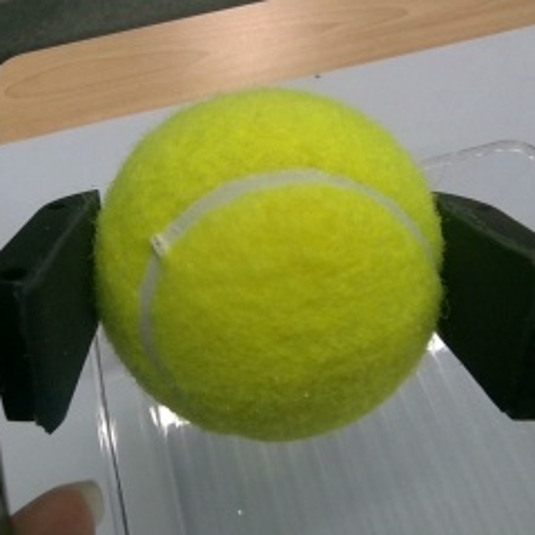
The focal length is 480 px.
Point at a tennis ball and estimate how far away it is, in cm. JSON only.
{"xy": [268, 250], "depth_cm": 7.9}
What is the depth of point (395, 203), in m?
0.086
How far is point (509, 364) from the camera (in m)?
0.082
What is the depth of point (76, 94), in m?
0.314
